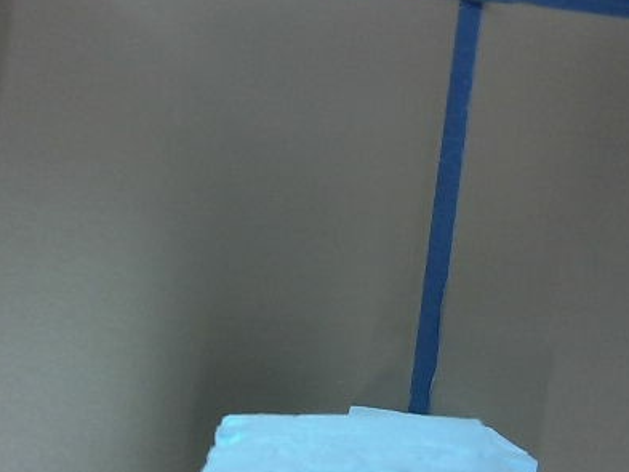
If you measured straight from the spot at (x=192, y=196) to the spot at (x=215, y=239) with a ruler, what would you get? about 20 mm
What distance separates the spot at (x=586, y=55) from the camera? about 325 mm
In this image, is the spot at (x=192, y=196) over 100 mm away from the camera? yes
